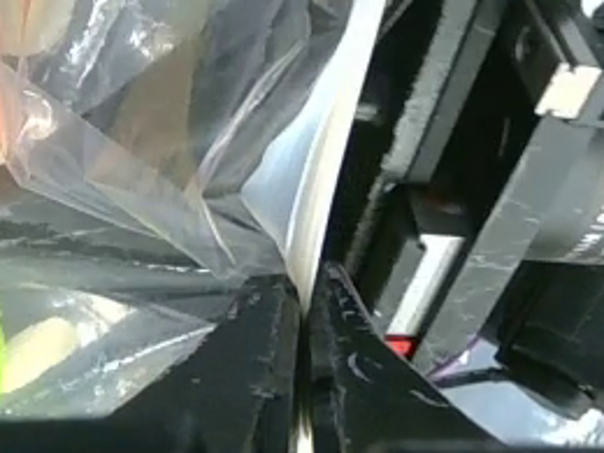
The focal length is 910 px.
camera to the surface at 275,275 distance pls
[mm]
Maybe 136mm.

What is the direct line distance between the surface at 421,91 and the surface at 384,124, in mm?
About 11mm, straight-line.

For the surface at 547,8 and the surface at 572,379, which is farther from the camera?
The surface at 572,379 is the more distant one.

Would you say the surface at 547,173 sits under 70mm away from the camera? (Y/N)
N

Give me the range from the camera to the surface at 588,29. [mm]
Close to 133mm.

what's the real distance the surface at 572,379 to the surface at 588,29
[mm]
Close to 346mm.

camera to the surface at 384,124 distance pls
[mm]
It's roughly 152mm from the lens.

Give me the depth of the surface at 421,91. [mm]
144mm or so.

